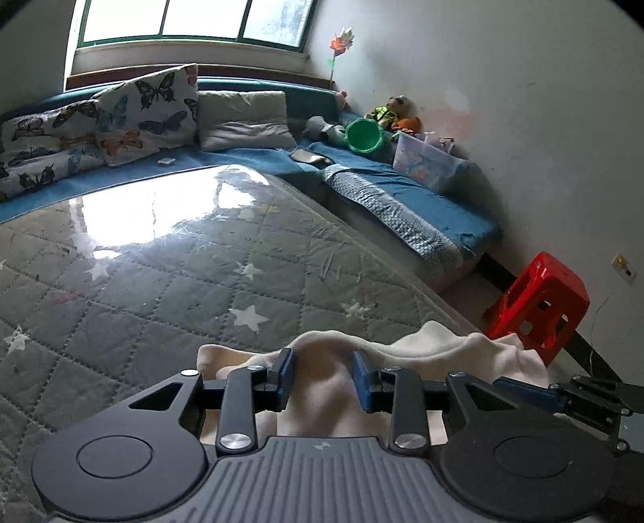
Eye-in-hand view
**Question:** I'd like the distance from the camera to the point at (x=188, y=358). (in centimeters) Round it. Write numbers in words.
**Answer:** eighteen centimetres

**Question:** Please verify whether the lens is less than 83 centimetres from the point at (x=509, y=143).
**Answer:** no

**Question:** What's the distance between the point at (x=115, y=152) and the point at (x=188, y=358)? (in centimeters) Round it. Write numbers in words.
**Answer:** one hundred forty-seven centimetres

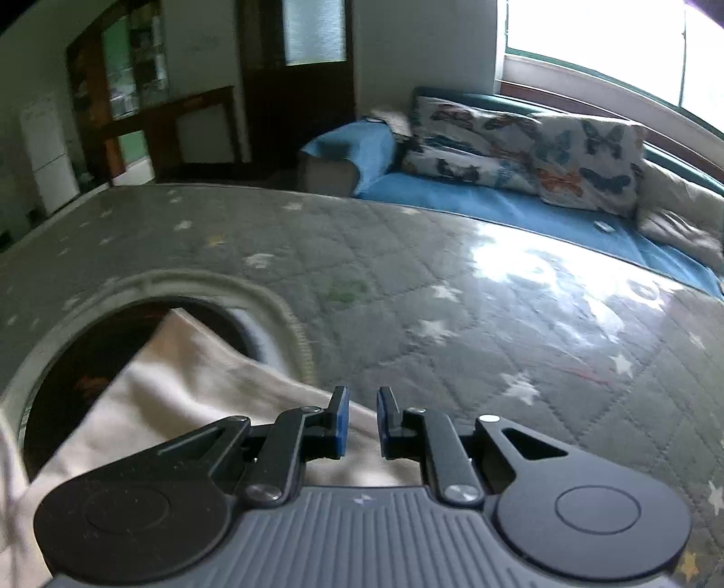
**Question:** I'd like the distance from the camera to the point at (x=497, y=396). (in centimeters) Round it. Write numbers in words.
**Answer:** nineteen centimetres

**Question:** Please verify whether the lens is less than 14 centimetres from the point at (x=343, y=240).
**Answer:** no

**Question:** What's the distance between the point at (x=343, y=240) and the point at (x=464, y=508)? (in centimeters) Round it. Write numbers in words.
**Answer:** thirty centimetres

